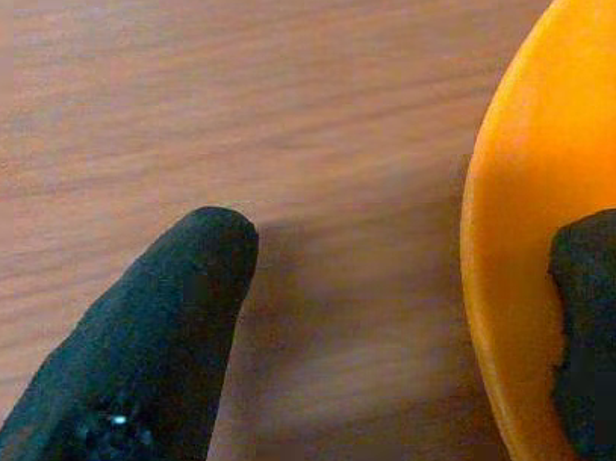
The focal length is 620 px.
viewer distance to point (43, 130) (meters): 0.136
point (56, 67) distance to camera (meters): 0.144
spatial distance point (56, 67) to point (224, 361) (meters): 0.093
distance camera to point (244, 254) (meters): 0.096
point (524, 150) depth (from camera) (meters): 0.103
